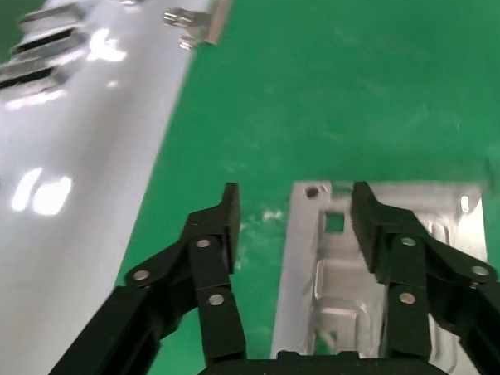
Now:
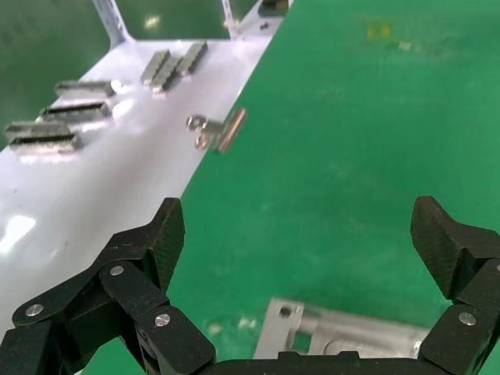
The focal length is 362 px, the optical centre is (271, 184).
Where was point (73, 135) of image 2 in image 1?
[52, 69]
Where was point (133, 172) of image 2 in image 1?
[124, 95]
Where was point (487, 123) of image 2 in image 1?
out of view
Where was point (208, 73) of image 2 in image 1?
out of view
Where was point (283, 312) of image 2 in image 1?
[310, 193]
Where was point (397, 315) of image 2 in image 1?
[437, 176]
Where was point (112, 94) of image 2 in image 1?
[81, 17]
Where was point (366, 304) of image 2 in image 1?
[400, 171]
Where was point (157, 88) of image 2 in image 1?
[129, 0]
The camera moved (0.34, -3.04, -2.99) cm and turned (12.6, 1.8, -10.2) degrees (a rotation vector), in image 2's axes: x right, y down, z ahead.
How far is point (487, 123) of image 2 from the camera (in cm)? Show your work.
In image 1: out of view, so can't triangulate
Depth by eye ≈ 37.0 cm
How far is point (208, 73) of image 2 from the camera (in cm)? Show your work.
In image 1: out of view, so can't triangulate
Depth by eye ≈ 69.9 cm
